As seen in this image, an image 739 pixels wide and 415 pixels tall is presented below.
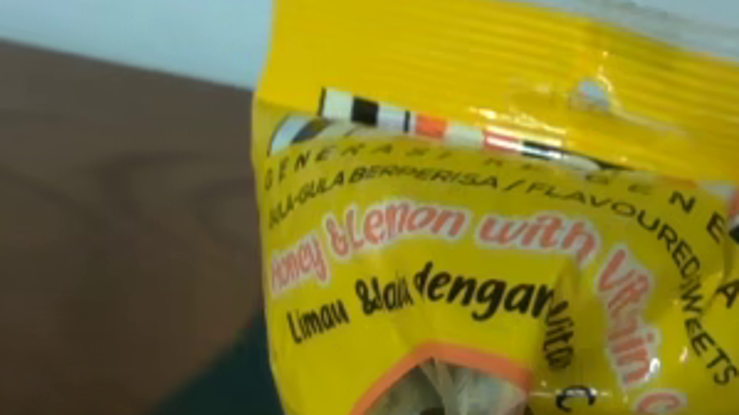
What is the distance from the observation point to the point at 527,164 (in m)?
0.103

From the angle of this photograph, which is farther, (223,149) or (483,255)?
(223,149)

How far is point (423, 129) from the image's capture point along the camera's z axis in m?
0.115

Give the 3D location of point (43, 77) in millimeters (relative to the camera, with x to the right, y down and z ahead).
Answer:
(-275, -112, 714)

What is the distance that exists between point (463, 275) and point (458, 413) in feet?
0.054

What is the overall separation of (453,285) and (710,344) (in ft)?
0.101

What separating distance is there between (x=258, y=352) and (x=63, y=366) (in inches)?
4.89

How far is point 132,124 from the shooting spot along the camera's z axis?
2.097ft

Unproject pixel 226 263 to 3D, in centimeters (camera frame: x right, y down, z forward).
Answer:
(-8.8, 3.5, 52.2)

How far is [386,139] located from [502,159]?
0.056 ft

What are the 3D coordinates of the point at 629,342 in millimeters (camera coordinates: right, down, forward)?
(31, 16, 92)

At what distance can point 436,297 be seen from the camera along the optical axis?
0.095 meters

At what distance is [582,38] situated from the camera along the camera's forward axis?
104 millimetres

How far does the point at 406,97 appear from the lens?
0.384 ft

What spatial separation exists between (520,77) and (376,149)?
22mm

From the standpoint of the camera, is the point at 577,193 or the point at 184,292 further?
the point at 184,292

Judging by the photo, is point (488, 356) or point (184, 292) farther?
point (184, 292)

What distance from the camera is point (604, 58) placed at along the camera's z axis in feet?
0.337

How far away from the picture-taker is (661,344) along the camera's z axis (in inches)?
3.60

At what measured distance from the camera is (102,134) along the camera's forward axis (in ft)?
2.103

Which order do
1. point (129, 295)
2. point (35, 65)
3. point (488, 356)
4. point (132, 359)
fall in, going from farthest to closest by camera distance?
point (35, 65)
point (129, 295)
point (132, 359)
point (488, 356)

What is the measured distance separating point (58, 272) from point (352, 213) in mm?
493

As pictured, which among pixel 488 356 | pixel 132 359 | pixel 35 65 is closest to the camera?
pixel 488 356
